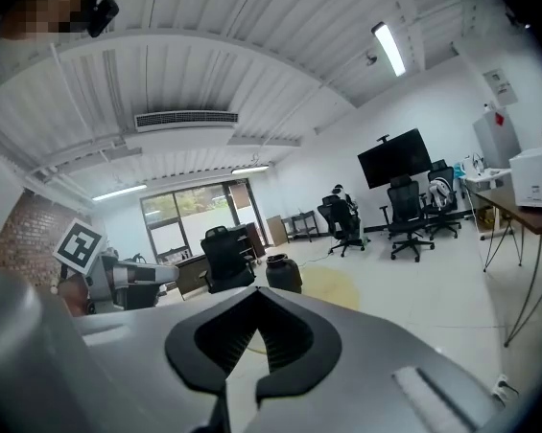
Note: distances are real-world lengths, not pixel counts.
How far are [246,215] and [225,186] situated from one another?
3.937 feet

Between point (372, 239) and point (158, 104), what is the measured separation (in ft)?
13.876

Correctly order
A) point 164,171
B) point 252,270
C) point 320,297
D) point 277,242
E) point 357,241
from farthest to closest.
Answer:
point 277,242 → point 164,171 → point 357,241 → point 252,270 → point 320,297

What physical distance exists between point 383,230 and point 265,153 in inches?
145.29

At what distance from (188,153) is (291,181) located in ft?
10.145

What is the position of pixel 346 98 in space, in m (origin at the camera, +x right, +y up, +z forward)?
(1.563, 2.392, 2.305)

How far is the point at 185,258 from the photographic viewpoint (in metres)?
2.847

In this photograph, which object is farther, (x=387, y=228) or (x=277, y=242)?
(x=277, y=242)

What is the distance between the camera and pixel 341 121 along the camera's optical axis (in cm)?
291.3

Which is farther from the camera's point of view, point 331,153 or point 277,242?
point 277,242

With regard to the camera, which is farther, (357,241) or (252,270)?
(357,241)

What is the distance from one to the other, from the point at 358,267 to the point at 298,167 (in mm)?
3308

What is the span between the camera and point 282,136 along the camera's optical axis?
11.479ft

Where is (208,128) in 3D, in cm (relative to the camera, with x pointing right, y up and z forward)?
(-90.4, 131.1, 185.1)

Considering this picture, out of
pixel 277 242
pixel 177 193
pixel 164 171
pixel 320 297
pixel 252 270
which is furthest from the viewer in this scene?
pixel 277 242

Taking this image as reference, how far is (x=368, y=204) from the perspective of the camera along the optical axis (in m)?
2.957

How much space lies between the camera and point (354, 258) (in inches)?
86.37

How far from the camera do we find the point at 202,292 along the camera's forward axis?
257.5 centimetres

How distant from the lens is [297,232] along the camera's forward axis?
4442mm

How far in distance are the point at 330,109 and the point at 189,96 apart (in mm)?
2840

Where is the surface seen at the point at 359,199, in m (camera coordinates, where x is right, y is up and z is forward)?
(2.055, 0.397, 3.114)

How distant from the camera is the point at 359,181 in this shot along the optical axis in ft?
9.886

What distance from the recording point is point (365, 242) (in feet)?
8.371
